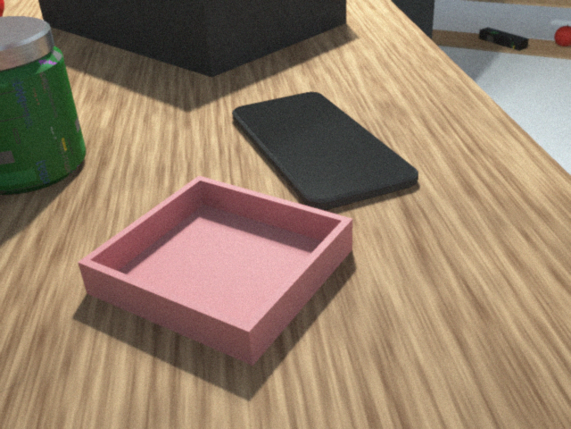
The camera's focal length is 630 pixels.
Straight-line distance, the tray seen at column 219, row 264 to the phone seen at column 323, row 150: 13.1 centimeters.
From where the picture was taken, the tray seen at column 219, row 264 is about 33.6 centimeters away.
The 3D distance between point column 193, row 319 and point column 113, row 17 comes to 45.9 centimeters.
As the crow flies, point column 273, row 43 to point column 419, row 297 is 38.5 centimeters.
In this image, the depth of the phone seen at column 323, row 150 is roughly 42.9 centimeters.
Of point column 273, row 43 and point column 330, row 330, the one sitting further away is point column 273, row 43.
